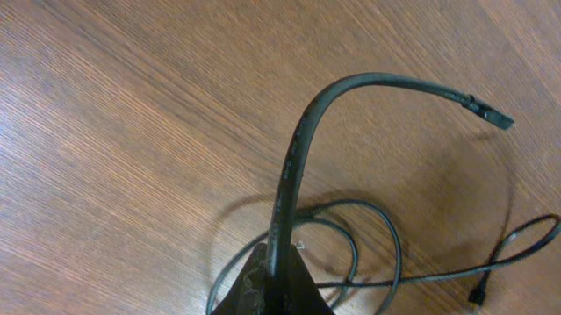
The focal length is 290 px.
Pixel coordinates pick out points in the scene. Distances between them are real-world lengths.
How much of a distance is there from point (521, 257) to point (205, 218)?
40.3cm

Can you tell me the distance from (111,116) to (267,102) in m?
0.13

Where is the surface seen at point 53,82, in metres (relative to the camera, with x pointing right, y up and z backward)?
(-0.177, 0.058, -0.221)

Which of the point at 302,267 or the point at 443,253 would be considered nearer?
the point at 302,267

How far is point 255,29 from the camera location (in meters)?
0.25

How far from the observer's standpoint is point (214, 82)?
9.73 inches

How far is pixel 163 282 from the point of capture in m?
0.27

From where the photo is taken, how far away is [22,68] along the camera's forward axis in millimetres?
215

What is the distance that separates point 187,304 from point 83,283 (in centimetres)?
9.3

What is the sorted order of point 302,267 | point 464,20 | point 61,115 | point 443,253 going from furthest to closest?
point 443,253 → point 464,20 → point 61,115 → point 302,267

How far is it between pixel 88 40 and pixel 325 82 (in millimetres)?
199

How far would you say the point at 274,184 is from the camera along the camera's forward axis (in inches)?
10.80

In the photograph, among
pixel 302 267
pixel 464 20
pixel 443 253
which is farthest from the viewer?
pixel 443 253

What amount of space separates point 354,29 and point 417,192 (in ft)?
0.60

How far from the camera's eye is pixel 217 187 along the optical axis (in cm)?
26.3

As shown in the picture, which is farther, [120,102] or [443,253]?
[443,253]

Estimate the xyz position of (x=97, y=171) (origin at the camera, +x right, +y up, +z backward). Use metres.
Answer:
(-0.153, -0.012, -0.238)

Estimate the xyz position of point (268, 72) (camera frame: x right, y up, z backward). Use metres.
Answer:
(-0.011, 0.076, -0.256)

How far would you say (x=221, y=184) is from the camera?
26.3cm

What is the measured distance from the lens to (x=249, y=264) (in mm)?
77

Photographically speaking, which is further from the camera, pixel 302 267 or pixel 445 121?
pixel 445 121

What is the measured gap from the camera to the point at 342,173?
0.946 ft

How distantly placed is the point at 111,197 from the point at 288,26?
0.21 metres
